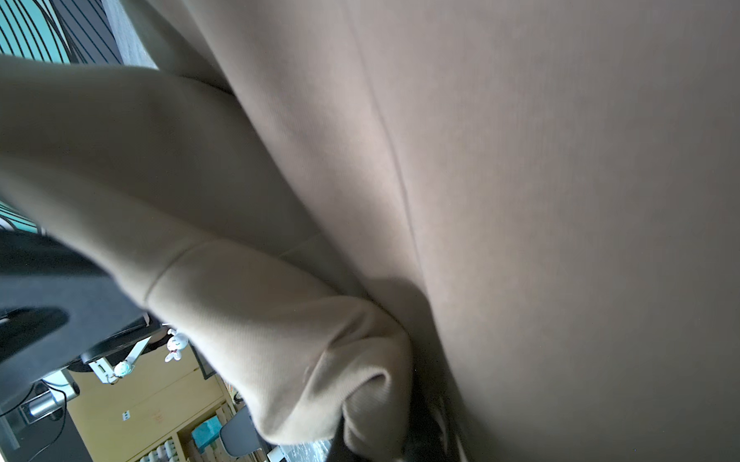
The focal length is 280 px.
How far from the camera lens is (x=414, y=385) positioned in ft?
0.277

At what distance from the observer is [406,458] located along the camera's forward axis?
0.063 meters

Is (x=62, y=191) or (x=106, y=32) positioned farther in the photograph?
(x=106, y=32)

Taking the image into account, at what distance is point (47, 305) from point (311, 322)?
68mm

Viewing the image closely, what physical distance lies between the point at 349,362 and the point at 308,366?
12 mm

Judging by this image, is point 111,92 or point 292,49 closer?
point 292,49

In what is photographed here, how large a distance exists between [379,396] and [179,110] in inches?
4.09

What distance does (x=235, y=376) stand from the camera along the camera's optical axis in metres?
0.080

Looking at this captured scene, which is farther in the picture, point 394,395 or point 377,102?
point 394,395

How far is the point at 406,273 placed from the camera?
7.9 centimetres

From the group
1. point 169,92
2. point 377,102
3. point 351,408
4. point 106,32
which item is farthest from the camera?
point 106,32

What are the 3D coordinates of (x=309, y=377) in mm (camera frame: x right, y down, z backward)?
(-16, 38, -78)

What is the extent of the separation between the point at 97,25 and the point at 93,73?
475 millimetres

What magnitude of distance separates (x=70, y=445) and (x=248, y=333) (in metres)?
0.839

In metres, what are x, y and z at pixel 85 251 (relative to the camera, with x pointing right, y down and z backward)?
(-0.072, 0.005, -0.073)

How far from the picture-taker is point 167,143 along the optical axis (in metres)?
0.090

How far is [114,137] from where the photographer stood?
8.4cm

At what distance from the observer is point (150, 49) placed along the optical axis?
4.16 inches

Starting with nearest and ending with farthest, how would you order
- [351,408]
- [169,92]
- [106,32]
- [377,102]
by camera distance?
1. [377,102]
2. [351,408]
3. [169,92]
4. [106,32]

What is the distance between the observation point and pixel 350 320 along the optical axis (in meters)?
0.081

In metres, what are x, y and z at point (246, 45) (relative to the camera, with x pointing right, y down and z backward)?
(-0.027, -0.038, -0.062)

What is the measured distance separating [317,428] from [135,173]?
0.087m

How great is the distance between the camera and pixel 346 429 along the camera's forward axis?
0.233 ft
